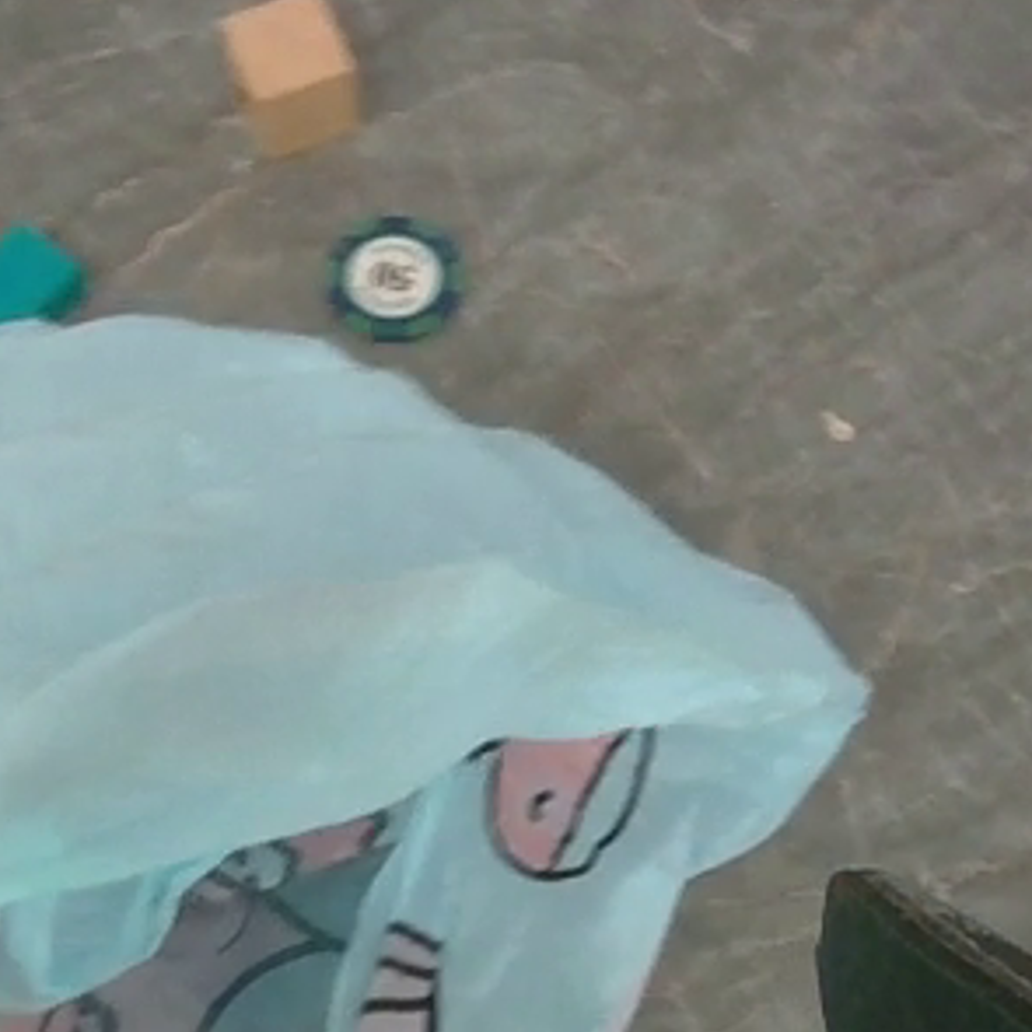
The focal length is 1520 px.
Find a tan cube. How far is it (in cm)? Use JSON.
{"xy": [288, 68], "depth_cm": 42.6}
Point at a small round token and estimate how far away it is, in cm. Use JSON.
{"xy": [397, 274], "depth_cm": 43.9}
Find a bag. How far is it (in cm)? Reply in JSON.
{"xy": [75, 620], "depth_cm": 27.5}
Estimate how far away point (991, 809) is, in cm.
40.1
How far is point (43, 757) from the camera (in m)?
0.272
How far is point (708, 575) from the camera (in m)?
0.312
